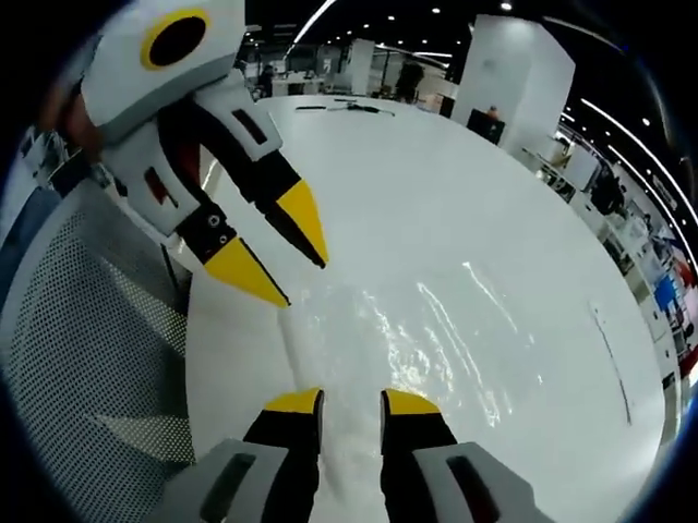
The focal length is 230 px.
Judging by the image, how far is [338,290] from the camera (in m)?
0.211

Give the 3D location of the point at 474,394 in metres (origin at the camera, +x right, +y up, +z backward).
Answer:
(0.106, -0.100, -0.158)

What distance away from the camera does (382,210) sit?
0.299 metres

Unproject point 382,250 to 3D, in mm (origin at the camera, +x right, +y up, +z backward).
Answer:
(35, 31, -251)

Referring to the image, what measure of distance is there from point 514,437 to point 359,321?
188 millimetres

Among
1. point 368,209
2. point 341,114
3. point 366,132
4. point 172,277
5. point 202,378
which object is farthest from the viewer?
point 341,114

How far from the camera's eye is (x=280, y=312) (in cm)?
18.9

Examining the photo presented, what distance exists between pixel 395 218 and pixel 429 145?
44.3cm

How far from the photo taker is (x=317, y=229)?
0.408ft

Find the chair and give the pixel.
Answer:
(87, 360)

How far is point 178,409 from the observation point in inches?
4.89

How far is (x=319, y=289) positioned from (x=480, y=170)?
58.0 cm

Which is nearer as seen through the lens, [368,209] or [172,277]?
[172,277]

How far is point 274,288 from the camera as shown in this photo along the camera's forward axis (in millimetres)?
116

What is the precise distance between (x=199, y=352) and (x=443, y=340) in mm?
212

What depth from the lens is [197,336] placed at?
0.529 ft

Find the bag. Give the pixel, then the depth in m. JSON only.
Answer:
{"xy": [420, 338], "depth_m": 0.190}

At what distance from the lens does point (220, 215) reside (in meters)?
0.095

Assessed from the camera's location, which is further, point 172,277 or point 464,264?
point 464,264
